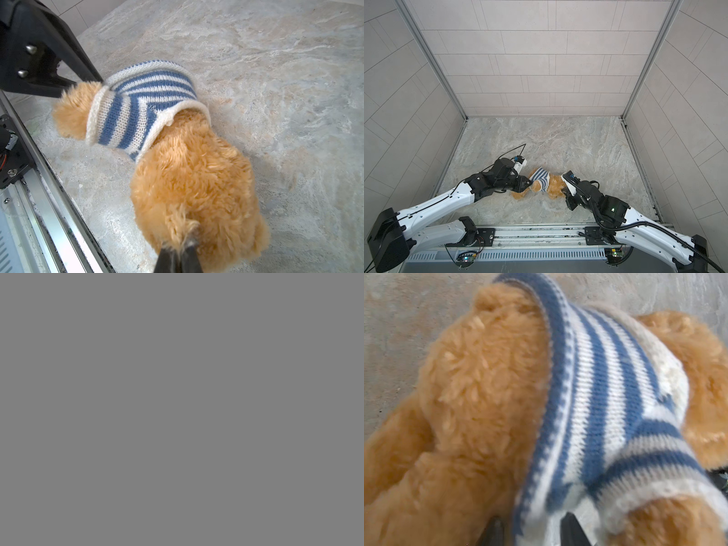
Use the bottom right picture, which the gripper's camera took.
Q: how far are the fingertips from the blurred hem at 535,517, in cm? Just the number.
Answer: 2.0
